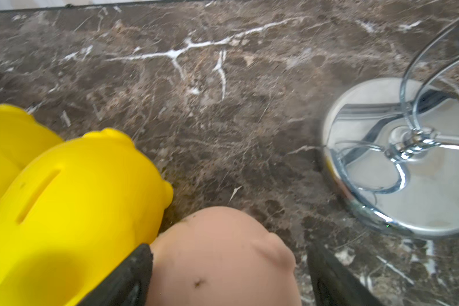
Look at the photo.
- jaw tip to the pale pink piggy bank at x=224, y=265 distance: 0.6cm
